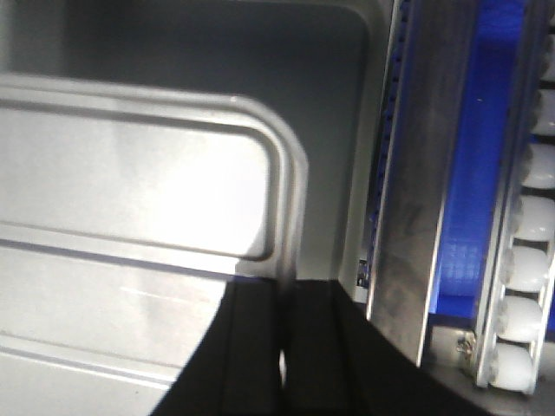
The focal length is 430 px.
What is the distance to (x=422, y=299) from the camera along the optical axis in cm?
27.3

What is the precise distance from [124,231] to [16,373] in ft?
0.23

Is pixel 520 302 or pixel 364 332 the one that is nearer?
pixel 364 332

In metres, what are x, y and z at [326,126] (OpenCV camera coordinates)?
(0.036, -0.047, 0.306)

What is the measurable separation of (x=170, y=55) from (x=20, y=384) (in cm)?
24.2

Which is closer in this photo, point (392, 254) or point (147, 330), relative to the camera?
point (147, 330)

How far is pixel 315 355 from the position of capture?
84 millimetres

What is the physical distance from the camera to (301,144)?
281mm

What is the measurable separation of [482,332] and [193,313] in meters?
0.23

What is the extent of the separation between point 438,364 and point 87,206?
0.26 m

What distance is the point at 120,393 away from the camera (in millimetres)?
147

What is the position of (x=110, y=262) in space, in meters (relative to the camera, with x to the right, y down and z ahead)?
(-0.052, 0.022, 0.135)

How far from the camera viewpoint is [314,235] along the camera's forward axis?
0.31 m

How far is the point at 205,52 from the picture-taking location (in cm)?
31.9

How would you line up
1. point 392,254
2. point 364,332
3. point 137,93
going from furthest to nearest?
point 392,254 → point 137,93 → point 364,332

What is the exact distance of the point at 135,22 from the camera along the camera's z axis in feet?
1.07

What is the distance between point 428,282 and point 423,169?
0.07m

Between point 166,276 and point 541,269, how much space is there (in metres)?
0.26

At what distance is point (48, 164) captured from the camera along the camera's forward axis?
13.2 centimetres

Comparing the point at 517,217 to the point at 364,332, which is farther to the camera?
the point at 517,217

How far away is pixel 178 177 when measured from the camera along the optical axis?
12.8cm

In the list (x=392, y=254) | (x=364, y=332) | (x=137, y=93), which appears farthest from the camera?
(x=392, y=254)

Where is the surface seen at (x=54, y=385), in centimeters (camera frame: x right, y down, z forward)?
(-7.8, 6.7, 15.0)
